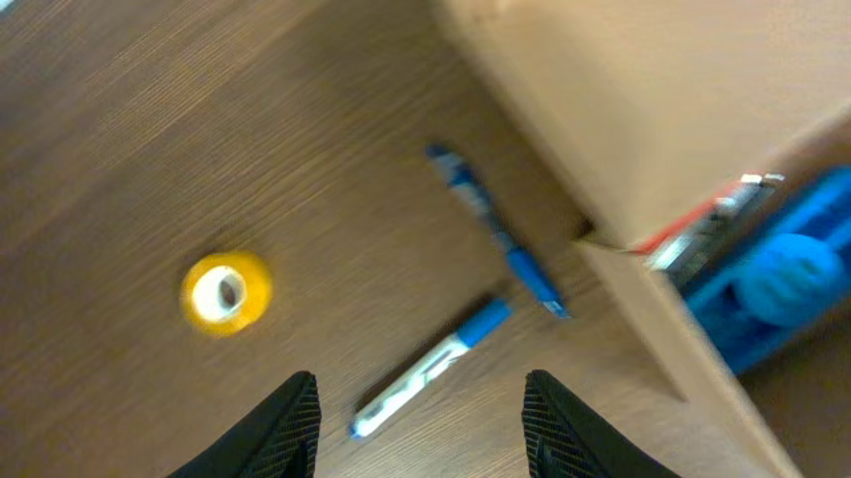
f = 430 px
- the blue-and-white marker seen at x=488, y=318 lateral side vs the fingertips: right
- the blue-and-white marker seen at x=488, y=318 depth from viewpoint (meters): 0.284
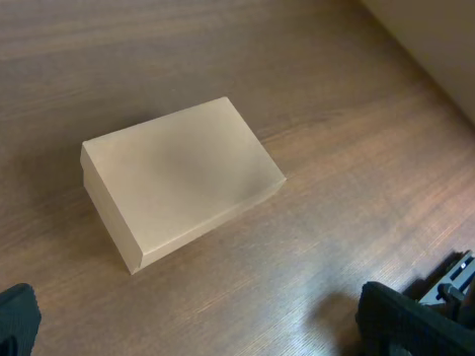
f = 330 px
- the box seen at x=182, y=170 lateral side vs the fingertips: left
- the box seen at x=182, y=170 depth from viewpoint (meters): 0.362
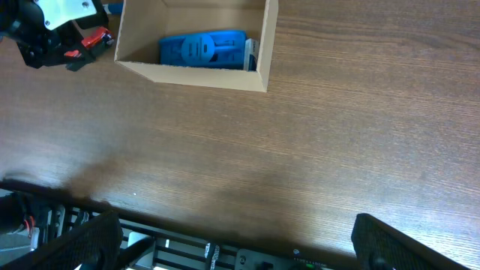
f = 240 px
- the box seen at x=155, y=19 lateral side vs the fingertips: left
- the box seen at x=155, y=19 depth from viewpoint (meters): 0.392
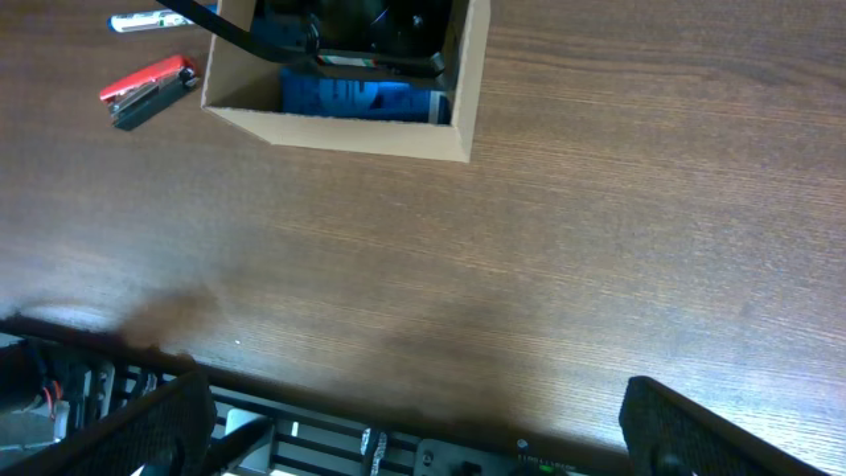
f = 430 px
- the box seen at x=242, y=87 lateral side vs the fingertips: left
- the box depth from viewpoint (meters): 0.361
